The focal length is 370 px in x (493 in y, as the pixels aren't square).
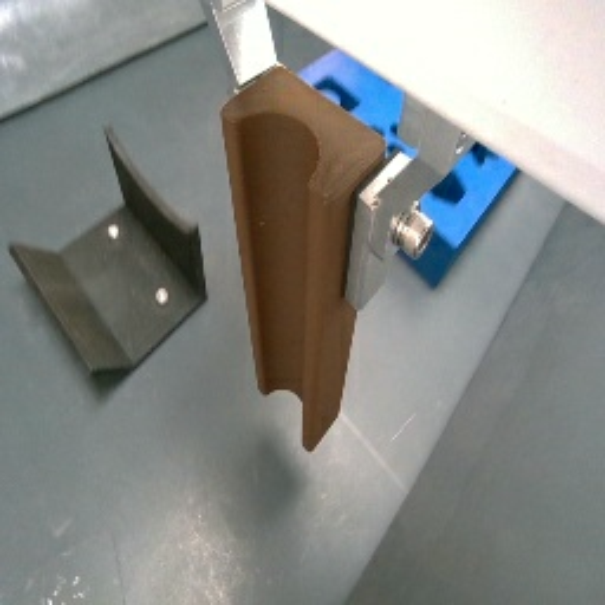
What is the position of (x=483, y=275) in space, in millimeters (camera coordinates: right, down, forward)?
(198, -22, 386)

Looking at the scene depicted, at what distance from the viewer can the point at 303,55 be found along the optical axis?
526 mm

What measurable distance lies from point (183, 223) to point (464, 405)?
0.255 meters

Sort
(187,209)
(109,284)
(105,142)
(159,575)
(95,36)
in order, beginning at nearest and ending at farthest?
(159,575) → (109,284) → (187,209) → (105,142) → (95,36)

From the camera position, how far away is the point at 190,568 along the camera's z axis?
0.812 feet

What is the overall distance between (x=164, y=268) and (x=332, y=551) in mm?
229

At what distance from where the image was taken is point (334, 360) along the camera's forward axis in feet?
0.563

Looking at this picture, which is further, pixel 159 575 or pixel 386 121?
pixel 386 121

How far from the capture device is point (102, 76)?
46.0 centimetres

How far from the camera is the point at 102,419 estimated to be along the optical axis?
0.283 metres

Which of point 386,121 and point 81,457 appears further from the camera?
point 386,121

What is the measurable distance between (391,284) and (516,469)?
0.165 meters

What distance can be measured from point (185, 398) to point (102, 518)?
8.3 centimetres

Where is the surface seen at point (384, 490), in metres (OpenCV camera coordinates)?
(0.068, 0.109, 0.283)

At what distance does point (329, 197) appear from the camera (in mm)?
104

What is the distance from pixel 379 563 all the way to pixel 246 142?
0.734 ft

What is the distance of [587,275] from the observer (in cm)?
33.7

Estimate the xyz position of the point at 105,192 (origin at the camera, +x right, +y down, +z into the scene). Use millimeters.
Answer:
(-197, -85, 379)

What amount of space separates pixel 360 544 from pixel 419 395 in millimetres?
108

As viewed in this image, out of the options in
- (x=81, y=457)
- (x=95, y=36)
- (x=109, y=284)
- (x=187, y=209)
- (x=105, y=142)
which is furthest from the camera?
(x=95, y=36)

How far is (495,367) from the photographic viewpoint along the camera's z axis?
0.318 m

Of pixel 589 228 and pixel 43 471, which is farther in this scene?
pixel 589 228

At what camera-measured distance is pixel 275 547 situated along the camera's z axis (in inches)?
10.17
